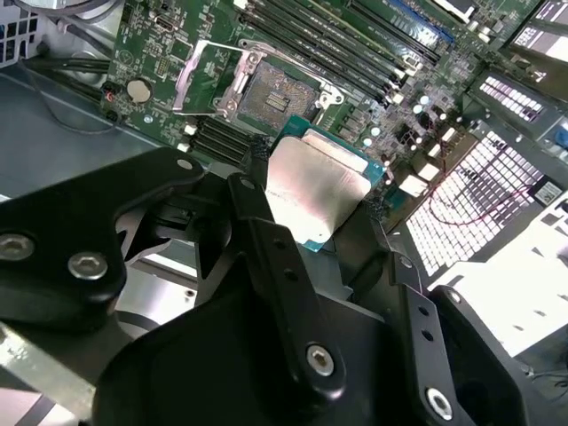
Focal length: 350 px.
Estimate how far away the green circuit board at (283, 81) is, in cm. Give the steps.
True size ≈ 32.1 cm
Edges: (107, 81), (471, 81)
Apparent size = 471 - 107 = 364 px
Distance = focal length · true size / apparent size = 350 · 32.1 / 364 = 30.9 cm
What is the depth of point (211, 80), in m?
0.309
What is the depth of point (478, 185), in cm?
27.9
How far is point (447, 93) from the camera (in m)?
0.311
